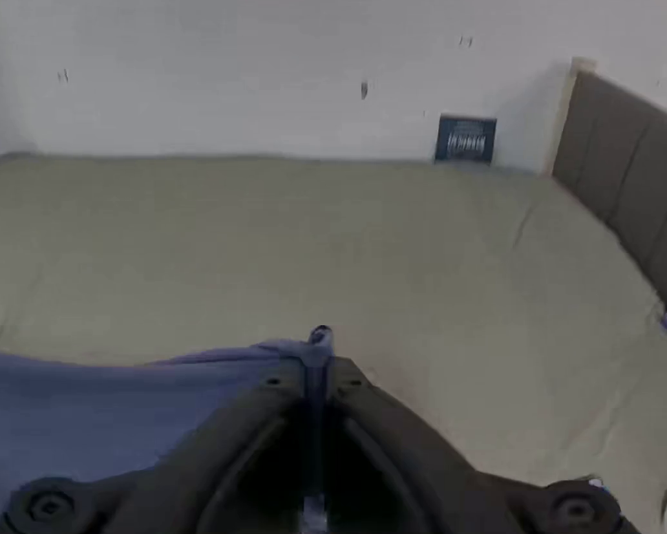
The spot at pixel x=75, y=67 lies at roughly 84 cm from the camera.
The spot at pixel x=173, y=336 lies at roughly 50 cm from the camera.
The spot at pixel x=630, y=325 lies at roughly 48 cm from the camera.
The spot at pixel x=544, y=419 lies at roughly 41 cm from the camera.
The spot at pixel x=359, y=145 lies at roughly 102 cm from the camera.
